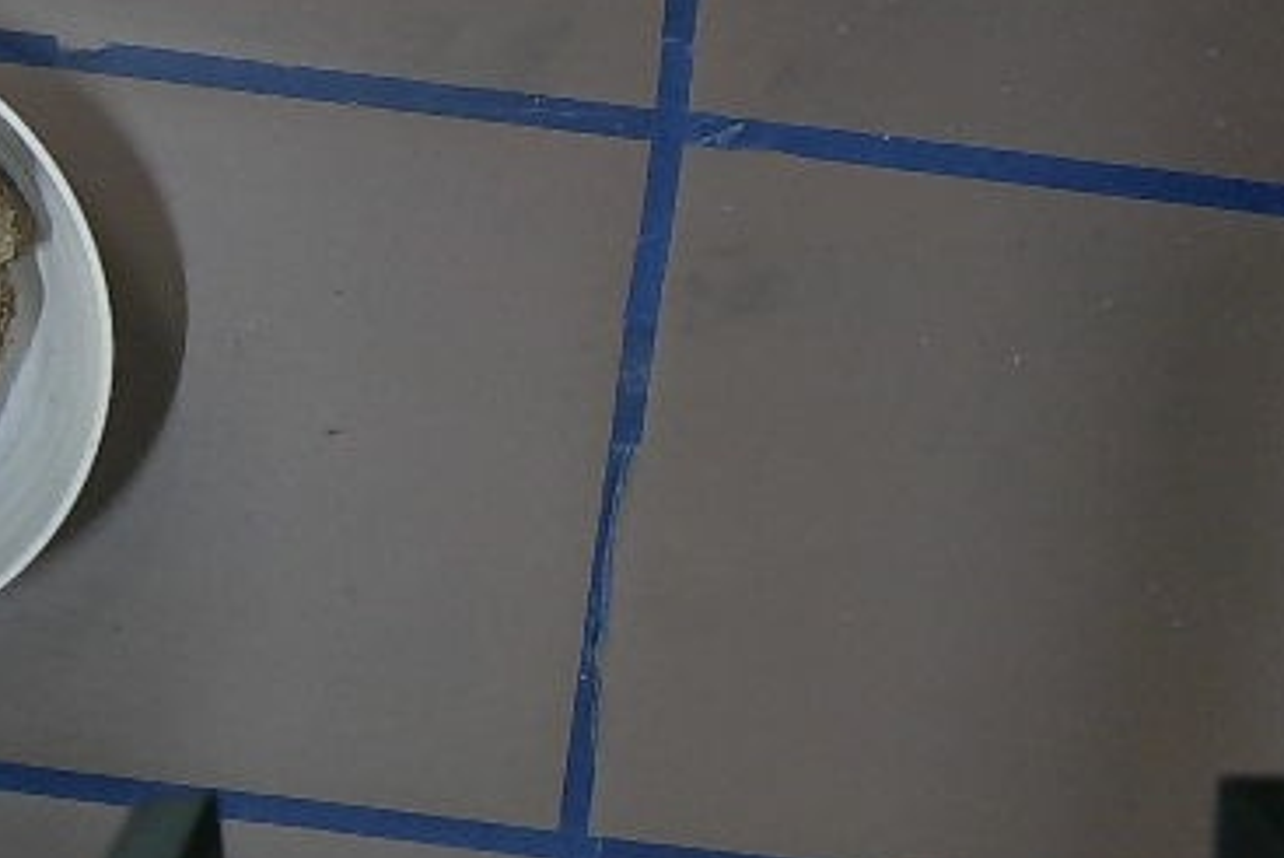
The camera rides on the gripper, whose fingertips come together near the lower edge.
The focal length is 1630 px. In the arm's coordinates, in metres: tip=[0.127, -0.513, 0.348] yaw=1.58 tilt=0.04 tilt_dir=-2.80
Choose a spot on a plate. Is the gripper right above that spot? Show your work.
Plate: at (61, 450)
Where the gripper would land: (646, 341)
Error right in the picture ≈ -0.179 m
Error up in the picture ≈ -0.028 m
Picture right, in the arm's axes = (cos(yaw), sin(yaw)) = (cos(1.58), sin(1.58)) = (-0.009, 1.000)
Picture up, in the arm's axes = (-sin(yaw), cos(yaw)) = (-1.000, -0.009)
Move = error right × picture right + error up × picture up = -0.179 × (-0.009, 1.000) + (-0.028) × (-1.000, -0.009) = (0.030, -0.179) m
New position = tip + move = (0.127, -0.513) + (0.030, -0.179) = (0.157, -0.692) m
Distance to move = √(0.030² + (-0.179)²) = 0.181 m
Lined up (within 0.02 m)? 0.181 ≥ 0.02, so no
